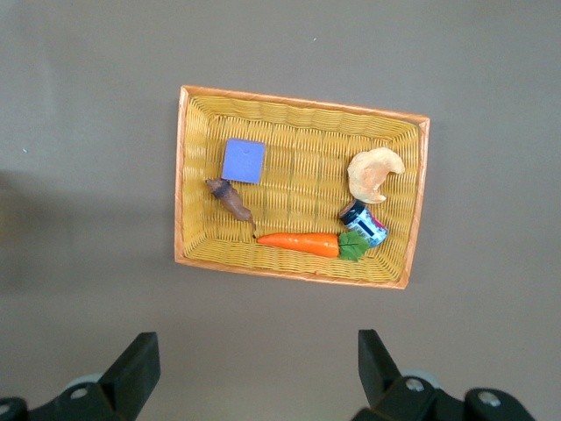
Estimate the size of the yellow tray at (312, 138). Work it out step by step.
Real size ≈ 39.0 cm
Edge pixels: (176, 174), (421, 204)
Size in the image = √((421 − 176)² + (204 − 174)²) = 247 px
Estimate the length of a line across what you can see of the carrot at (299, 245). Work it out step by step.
Real size ≈ 11.5 cm
Edge pixels: (272, 245), (338, 245)
Size in the image = 338 − 272 = 66 px
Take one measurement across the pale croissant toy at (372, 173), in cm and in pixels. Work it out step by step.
Real size ≈ 9.4 cm
Edge pixels: (356, 198), (389, 149)
Size in the image = √((389 − 356)² + (198 − 149)²) = 59 px
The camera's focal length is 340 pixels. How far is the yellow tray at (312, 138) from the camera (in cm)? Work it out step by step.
Distance from the camera = focal length × real size ÷ size in the image = 340 × 39.0 ÷ 247 = 53.7 cm
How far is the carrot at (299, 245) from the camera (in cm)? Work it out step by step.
Distance from the camera = focal length × real size ÷ size in the image = 340 × 11.5 ÷ 66 = 59.2 cm
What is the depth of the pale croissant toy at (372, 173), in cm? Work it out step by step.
Distance from the camera = focal length × real size ÷ size in the image = 340 × 9.4 ÷ 59 = 54.2 cm
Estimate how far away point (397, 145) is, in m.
0.567
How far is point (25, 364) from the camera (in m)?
0.635
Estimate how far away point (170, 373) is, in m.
0.639
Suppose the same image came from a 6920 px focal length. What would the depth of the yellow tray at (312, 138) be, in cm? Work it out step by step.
Distance from the camera = focal length × real size ÷ size in the image = 6920 × 39.0 ÷ 247 = 1092.6 cm
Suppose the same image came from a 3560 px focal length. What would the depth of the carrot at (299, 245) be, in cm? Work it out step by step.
Distance from the camera = focal length × real size ÷ size in the image = 3560 × 11.5 ÷ 66 = 620.3 cm
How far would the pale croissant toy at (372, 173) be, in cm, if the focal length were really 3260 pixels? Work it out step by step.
Distance from the camera = focal length × real size ÷ size in the image = 3260 × 9.4 ÷ 59 = 519.4 cm
